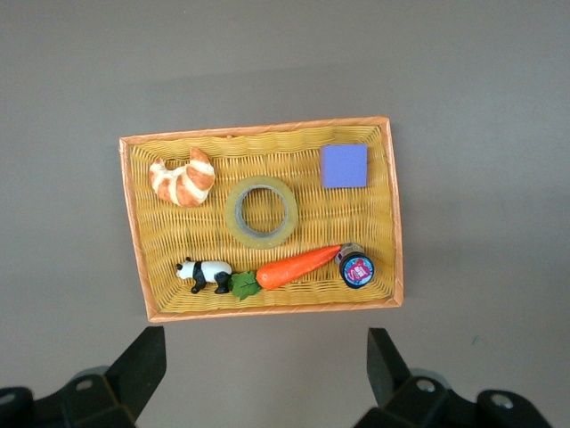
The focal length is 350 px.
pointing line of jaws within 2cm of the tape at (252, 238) nope
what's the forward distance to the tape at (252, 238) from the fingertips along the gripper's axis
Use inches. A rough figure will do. 14in
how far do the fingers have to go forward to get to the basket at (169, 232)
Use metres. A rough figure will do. 0.41m
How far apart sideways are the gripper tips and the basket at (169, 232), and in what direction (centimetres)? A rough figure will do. left: 19cm
